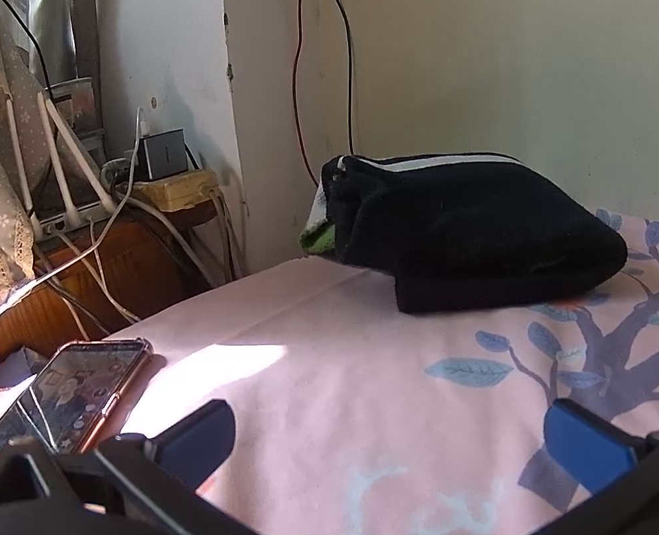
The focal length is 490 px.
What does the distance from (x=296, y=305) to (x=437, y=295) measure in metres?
0.103

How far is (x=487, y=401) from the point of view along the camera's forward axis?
227 mm

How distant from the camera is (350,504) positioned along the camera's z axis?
18.0 centimetres

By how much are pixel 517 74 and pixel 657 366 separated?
356 millimetres

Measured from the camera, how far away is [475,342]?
11.06 inches

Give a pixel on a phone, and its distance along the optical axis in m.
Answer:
(73, 397), 0.258 m

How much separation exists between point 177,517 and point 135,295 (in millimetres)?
522

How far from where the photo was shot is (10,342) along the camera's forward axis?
0.446 m

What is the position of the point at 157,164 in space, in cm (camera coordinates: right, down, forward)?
(-21.5, -12.7, 57.6)

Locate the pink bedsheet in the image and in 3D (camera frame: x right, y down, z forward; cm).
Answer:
[357,364], at (1.5, 5.5, 27.6)

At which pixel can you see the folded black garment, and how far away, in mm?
(470, 239), 331 mm

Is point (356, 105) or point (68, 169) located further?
point (356, 105)

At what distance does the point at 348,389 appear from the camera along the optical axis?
0.255 metres

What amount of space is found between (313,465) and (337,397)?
51 mm

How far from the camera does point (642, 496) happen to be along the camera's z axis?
0.063 meters

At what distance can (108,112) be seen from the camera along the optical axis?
80.9 centimetres

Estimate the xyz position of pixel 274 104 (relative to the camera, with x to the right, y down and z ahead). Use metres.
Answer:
(-0.074, -0.206, 0.602)

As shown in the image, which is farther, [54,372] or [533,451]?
[54,372]

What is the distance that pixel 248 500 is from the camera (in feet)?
0.617

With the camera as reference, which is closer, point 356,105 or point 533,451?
point 533,451
